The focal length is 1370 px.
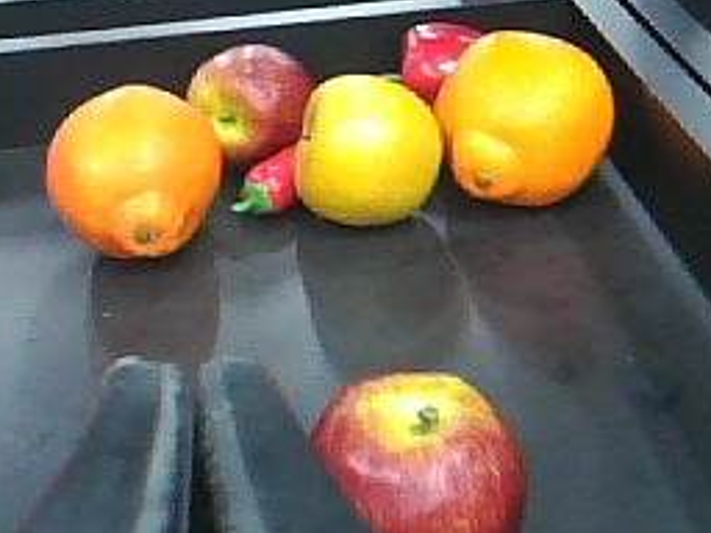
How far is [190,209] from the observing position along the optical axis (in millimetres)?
719

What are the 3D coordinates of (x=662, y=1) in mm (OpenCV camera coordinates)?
(185, -162, 856)

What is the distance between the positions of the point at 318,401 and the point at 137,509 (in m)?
0.528

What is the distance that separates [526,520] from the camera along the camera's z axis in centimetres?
54.2

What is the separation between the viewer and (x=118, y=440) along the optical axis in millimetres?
101

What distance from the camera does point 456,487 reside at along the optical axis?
0.456 m

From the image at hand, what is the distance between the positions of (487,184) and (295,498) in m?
0.654

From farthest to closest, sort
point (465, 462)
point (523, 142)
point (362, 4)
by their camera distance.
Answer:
point (362, 4)
point (523, 142)
point (465, 462)

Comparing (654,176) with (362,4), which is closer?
(654,176)

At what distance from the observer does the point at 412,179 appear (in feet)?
2.388

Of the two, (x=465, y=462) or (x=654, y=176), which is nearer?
(x=465, y=462)

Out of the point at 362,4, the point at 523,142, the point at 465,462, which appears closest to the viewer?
the point at 465,462

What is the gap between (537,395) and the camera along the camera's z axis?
0.613m

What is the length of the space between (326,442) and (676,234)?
0.302 metres

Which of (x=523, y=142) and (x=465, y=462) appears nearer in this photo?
(x=465, y=462)

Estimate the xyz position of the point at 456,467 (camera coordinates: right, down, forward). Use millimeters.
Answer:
(31, 64, 459)

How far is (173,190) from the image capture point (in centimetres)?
70.6

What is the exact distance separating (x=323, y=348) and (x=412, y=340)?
42mm

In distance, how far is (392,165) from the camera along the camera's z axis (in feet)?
2.357

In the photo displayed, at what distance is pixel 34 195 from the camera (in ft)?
2.696

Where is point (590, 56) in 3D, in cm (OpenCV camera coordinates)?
(12.6, -11.4, 76.0)

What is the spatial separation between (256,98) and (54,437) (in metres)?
0.265

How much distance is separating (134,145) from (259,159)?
122 millimetres
